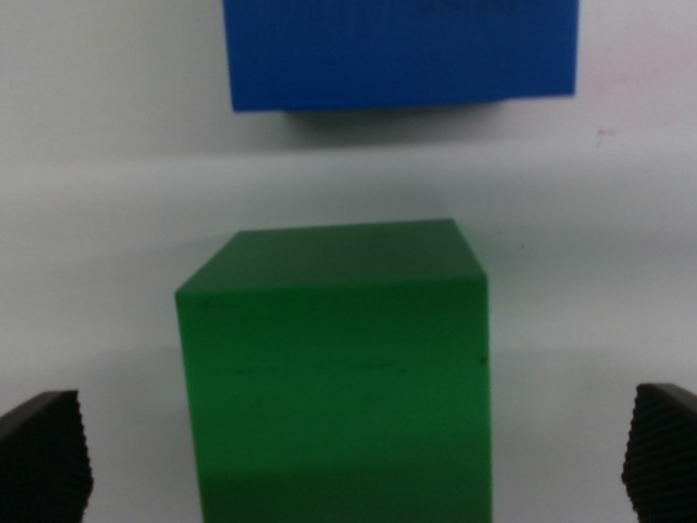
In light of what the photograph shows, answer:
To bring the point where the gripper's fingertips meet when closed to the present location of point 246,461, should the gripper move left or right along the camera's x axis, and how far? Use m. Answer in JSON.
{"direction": "left", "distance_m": 0.020}

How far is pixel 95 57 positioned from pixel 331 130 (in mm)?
56

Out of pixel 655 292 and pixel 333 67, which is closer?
pixel 333 67

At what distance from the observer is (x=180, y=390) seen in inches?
6.53

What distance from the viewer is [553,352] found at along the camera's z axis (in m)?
0.165

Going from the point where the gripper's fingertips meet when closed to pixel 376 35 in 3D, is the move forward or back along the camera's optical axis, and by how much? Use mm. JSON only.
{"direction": "back", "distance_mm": 22}

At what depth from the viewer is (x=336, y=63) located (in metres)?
0.098

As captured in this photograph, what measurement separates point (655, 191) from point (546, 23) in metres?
0.076

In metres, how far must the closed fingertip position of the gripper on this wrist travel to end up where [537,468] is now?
0.073

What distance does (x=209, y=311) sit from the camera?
10.4 cm

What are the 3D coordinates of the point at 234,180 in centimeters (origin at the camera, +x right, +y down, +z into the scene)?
(-2.7, -1.9, 15.5)

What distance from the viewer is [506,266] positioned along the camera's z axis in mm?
160

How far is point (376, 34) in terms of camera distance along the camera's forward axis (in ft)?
0.318

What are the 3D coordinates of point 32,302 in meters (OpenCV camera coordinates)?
(-0.078, 0.010, 0.160)

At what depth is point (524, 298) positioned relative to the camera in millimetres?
162

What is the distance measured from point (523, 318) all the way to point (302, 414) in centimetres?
7.5

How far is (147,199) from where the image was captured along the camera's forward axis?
155 millimetres

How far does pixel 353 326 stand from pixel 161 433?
3.41 inches

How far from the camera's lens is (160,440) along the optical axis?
0.169m

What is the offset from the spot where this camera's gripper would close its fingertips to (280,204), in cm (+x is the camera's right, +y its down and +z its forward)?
(-1.9, -4.6, 3.7)

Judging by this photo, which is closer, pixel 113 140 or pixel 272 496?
pixel 272 496

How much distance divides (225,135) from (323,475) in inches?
3.20

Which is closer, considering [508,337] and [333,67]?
[333,67]

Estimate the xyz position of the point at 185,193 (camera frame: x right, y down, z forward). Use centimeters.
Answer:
(-3.9, -1.6, 15.5)

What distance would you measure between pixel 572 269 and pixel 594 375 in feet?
0.092
